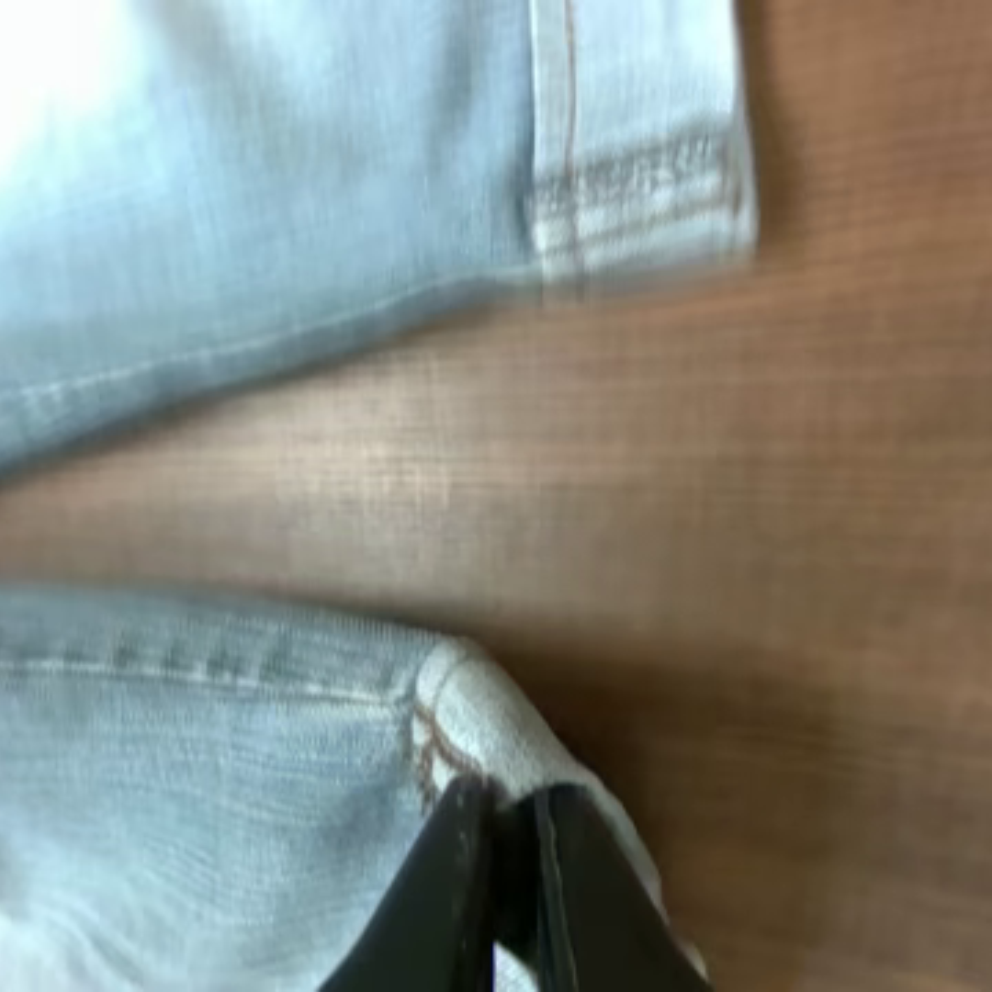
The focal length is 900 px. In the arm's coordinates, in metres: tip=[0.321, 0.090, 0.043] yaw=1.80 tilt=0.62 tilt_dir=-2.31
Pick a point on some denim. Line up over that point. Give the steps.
Denim: pixel (194, 753)
Going straight down, the gripper lands at: (659, 731)
Gap right in the image ~ -0.084 m
Gap up in the image ~ -0.008 m
Image right, in the arm's axes = (cos(yaw), sin(yaw)) = (cos(1.80), sin(1.80)) = (-0.227, 0.974)
Image up, in the arm's axes = (-sin(yaw), cos(yaw)) = (-0.974, -0.227)
Move = gap right * image right + gap up * image up = -0.084 * (-0.227, 0.974) + (-0.008) * (-0.974, -0.227) = (0.027, -0.080) m
Target = tip + move = (0.321, 0.090) + (0.027, -0.080) = (0.348, 0.010) m
Length of the move = sqrt(0.027**2 + (-0.080)**2) = 0.084 m
Lined up already (within 0.02 m)? 0.084 >= 0.02, so no
